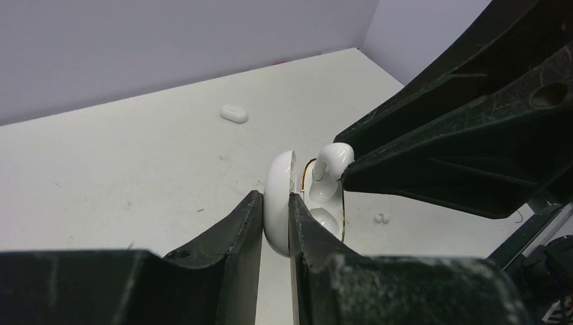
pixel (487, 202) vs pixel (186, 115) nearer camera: pixel (487, 202)
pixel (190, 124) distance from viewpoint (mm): 661
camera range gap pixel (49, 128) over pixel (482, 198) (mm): 455
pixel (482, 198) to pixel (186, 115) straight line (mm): 643
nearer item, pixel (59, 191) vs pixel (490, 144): pixel (490, 144)
